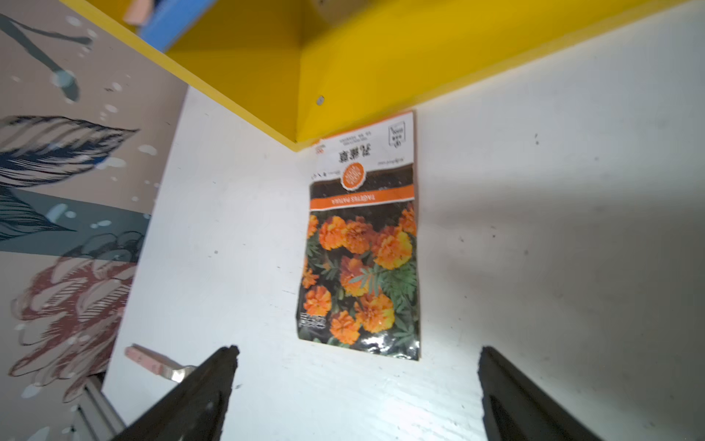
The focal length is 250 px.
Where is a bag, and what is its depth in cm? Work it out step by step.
Pixel: (358, 288)
Edge pixels: (353, 131), (358, 349)
Span in the image = √((358 - 353)² + (349 - 131)²) = 218 px
Real span ≈ 17.1 cm
Depth = focal length × real span / span in the image = 250 × 17.1 / 218 = 19.6 cm
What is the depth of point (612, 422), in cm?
11.5
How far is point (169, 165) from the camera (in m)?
0.436
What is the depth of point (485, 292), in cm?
15.1
